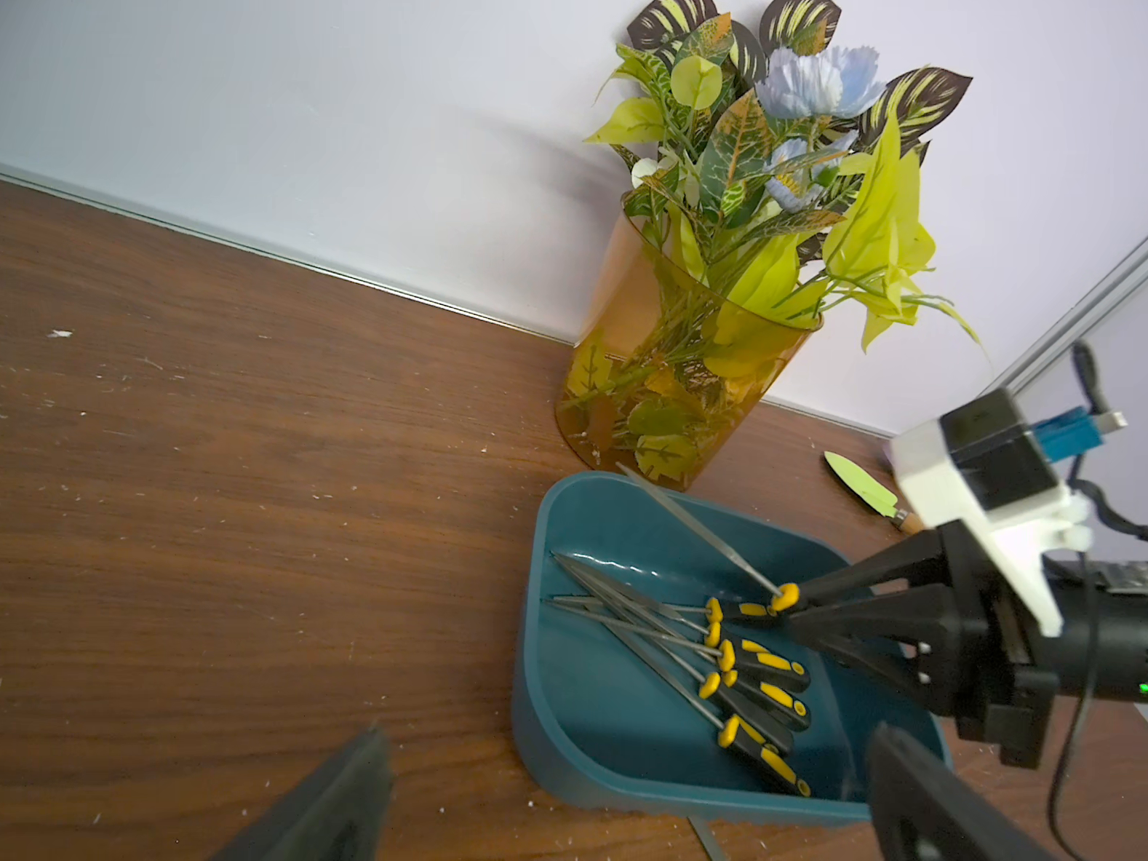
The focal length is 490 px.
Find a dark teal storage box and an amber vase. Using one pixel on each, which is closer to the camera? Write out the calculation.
Dark teal storage box: pixel (614, 744), depth ~ 26.0 cm
Amber vase: pixel (682, 359), depth ~ 34.7 cm
Comparison: 26.0 < 34.7
Closer to the camera: dark teal storage box
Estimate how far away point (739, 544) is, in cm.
33.6
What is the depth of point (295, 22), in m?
0.340
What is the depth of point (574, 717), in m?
0.260
